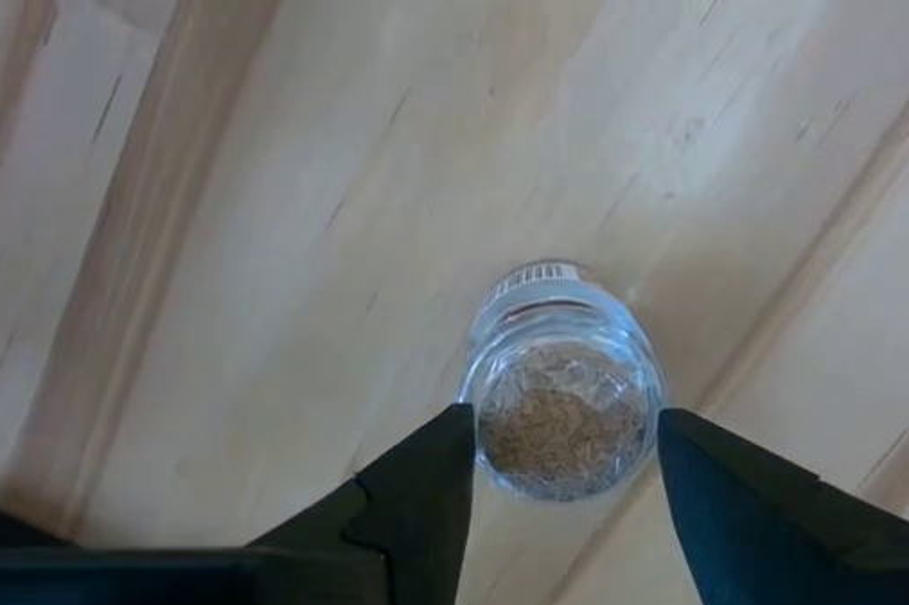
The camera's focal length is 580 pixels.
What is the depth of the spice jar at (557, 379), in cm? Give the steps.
True size ≈ 3.4 cm
Edges: (473, 403), (653, 354)
Apparent size = √((653 − 473)² + (403 − 354)²) = 187 px
Distance from the camera = focal length × true size ÷ apparent size = 580 × 3.4 ÷ 187 = 10.5 cm
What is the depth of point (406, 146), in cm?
13.9
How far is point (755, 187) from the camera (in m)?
0.140
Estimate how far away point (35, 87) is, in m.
0.137
